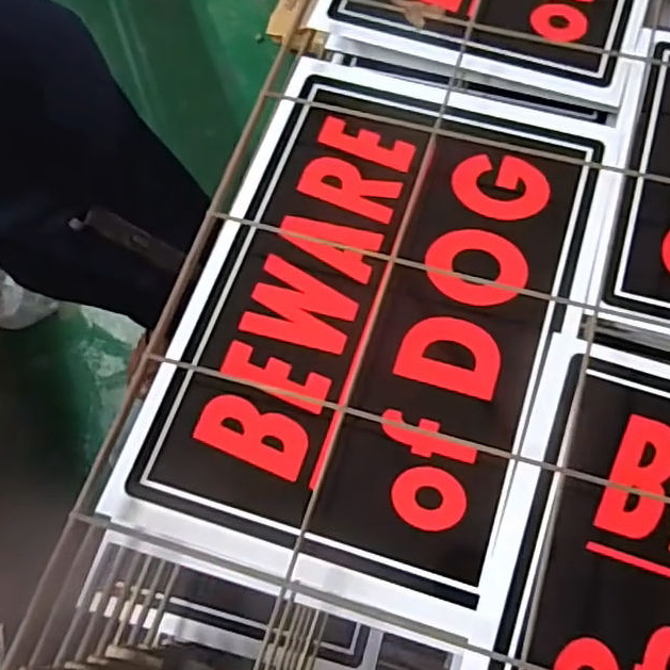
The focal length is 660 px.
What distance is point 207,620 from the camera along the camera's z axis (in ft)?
1.817

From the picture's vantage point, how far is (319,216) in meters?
0.466

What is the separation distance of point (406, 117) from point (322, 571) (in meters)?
0.319

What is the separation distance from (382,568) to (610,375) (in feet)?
0.592

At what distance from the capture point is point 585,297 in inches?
16.32

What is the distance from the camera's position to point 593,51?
1.581 ft

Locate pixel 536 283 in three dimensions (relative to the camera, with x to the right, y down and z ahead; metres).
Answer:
(0.135, -0.034, 0.423)

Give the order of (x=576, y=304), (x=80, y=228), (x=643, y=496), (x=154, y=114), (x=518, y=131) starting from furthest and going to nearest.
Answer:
1. (x=154, y=114)
2. (x=80, y=228)
3. (x=518, y=131)
4. (x=576, y=304)
5. (x=643, y=496)

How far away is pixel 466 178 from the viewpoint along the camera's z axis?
458mm

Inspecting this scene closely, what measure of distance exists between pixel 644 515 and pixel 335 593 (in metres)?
0.183

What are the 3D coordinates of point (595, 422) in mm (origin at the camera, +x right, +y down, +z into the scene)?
(160, 53, 388)

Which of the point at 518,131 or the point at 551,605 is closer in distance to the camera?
the point at 551,605

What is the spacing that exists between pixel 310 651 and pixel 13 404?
1.289 m

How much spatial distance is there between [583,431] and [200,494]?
0.765ft

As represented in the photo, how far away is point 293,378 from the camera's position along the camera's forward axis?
428 mm

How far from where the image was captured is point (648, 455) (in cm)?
37.6

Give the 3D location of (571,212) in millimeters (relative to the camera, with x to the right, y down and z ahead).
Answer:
(165, -85, 438)

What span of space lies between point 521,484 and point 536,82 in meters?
0.303

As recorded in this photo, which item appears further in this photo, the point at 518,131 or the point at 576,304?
the point at 518,131

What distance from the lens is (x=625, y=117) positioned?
18.01 inches

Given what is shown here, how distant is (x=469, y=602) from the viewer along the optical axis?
36.7 cm

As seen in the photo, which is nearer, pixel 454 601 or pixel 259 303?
pixel 454 601

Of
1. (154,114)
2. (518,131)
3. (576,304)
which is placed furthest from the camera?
(154,114)
